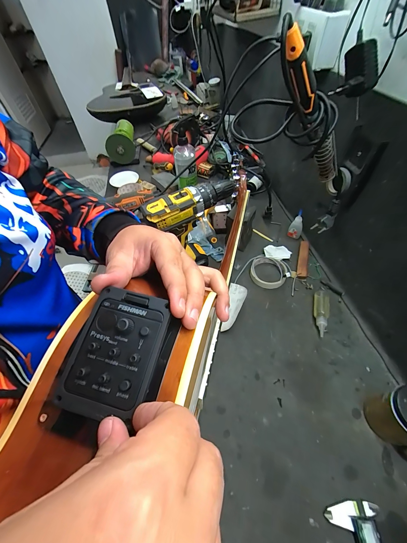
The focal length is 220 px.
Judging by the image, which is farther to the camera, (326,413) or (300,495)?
(326,413)

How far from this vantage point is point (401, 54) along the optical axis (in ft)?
0.926

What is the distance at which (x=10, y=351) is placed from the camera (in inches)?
7.04

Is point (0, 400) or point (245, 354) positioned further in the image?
point (245, 354)

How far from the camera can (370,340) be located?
43.9 cm

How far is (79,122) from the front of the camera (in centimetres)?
211.2

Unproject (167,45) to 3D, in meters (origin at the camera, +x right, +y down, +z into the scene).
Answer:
(-0.289, -1.803, 1.778)

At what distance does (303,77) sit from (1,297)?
0.400 m

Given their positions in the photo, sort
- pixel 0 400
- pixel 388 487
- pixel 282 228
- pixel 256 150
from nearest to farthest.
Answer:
1. pixel 0 400
2. pixel 388 487
3. pixel 282 228
4. pixel 256 150

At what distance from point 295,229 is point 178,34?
6.155 ft

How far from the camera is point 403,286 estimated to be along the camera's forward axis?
1.216 feet

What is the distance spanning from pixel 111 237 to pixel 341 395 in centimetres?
44.7

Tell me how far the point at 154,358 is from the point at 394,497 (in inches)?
16.75

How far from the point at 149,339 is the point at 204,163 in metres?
0.816

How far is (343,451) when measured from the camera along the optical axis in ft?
1.122

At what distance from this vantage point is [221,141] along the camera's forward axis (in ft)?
2.860

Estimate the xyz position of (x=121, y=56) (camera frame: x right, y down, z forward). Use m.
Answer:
(-0.689, -1.819, 1.884)

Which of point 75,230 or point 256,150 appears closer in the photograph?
point 75,230

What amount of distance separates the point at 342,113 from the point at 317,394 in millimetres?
485

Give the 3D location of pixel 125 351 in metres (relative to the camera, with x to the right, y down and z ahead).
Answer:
(-0.051, 0.052, 0.147)

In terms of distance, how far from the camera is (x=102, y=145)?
7.198ft

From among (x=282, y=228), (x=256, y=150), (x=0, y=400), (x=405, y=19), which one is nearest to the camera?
(x=0, y=400)

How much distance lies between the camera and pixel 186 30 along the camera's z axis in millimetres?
1449
